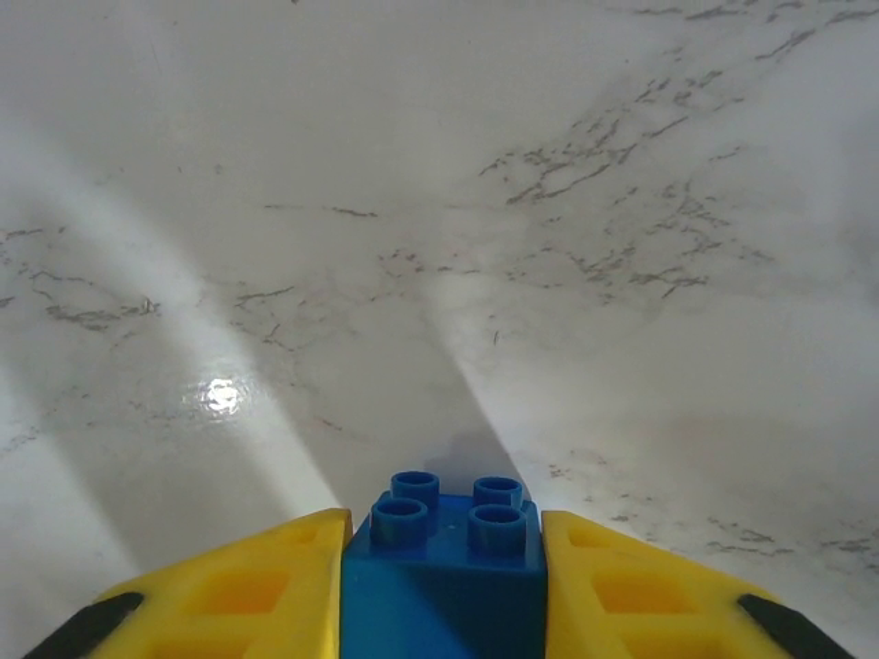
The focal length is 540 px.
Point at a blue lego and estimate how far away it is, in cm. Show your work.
Position in the image: (444, 570)
Edges: (342, 565), (545, 565)
Size in pixels = 545 − 342 = 203 px
True size ≈ 3.0 cm
Depth = focal length × true size ÷ size in pixels = 540 × 3.0 ÷ 203 = 8.0 cm
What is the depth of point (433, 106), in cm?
11.0
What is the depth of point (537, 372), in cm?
10.9
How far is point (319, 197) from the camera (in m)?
0.12
